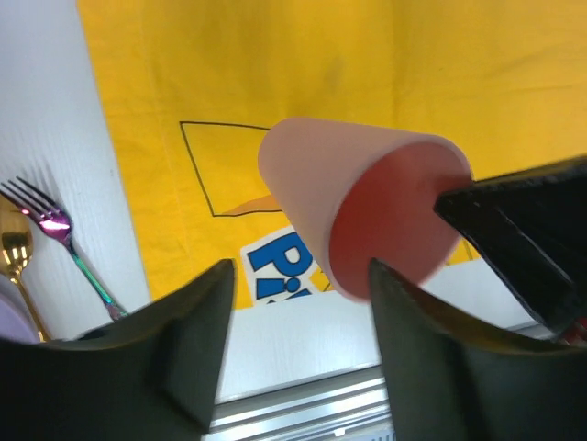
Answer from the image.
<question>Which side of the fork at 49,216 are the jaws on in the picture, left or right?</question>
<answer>Right.</answer>
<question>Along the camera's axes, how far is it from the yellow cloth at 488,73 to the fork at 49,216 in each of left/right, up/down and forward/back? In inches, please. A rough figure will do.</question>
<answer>16 in left, 6 in down and 2 in back.</answer>
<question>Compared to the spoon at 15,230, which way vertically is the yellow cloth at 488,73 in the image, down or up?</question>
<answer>Up.</answer>
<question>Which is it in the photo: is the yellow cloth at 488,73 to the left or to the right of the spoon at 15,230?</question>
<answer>Right.</answer>
